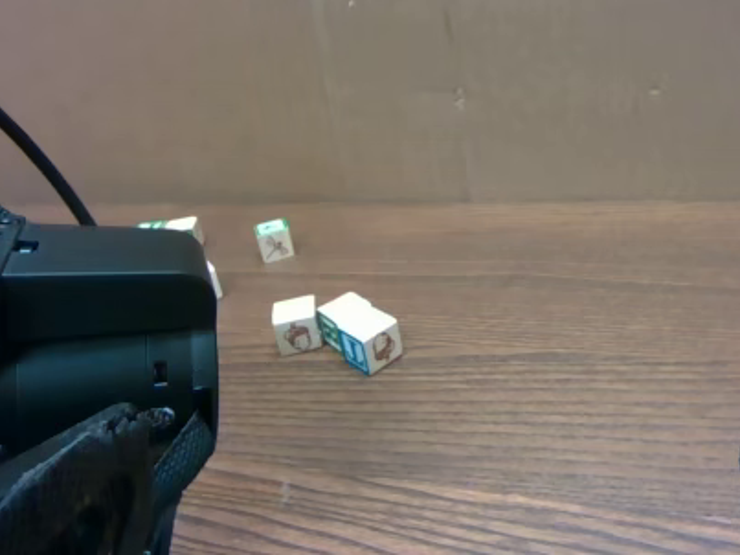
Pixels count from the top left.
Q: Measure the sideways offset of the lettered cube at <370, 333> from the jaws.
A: 0.063m left.
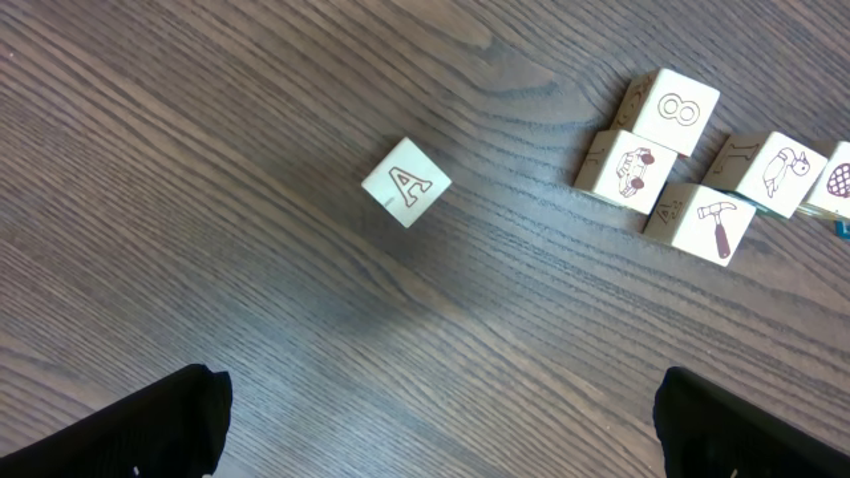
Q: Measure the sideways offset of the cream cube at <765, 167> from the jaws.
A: 0.154m right.
